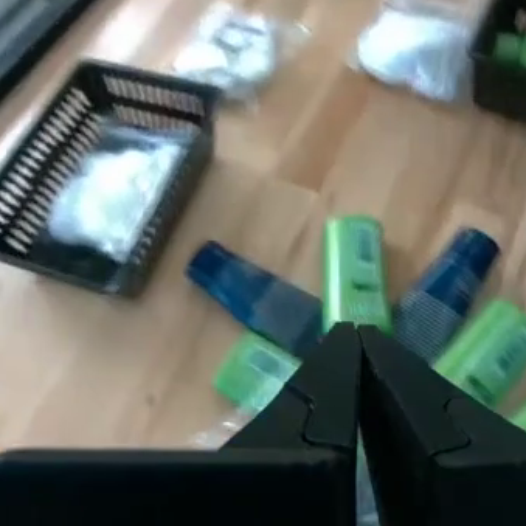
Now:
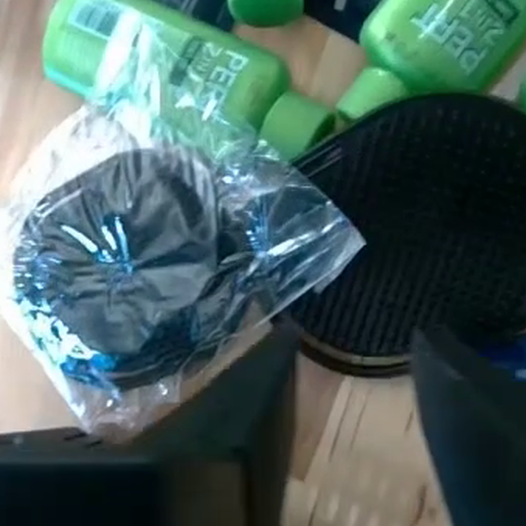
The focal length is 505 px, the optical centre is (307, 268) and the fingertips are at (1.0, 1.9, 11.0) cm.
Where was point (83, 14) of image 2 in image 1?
[251, 357]
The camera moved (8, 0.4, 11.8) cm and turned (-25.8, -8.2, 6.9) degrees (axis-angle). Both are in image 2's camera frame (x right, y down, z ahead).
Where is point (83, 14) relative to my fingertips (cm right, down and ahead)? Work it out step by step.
Same point in image 1: (251, 357)
Lens distortion: small
With the camera's turn undone = (251, 357) rotated by (25.8, 8.2, -6.9) degrees = (321, 127)
Shift in x = 321 − 83 = 238 px
Pixels from centre = 321 − 307 = 14 px
Depth = (focal length × move right − pixels from centre × move ahead) / shift = (505 × 8 − 14 × 11.8) / 238 = (4040 − 165.2) / 238 = 3874.8 / 238 = 16.3 cm
Right of the camera = (x − centre x) × depth / focal length = (83 − 307) × 16.3 / 505 = -7.2 cm
Down from the camera = (y − centre y) × depth / focal length = (14 − 268) × 16.3 / 505 = -8.2 cm
From the fingertips = (right, down, depth) − fingertips = (-7.2, -8.2, 16.3) − (1.0, 1.9, 11.0) = (-8.2, -10.1, 5.3) cm
Between the fingers? no
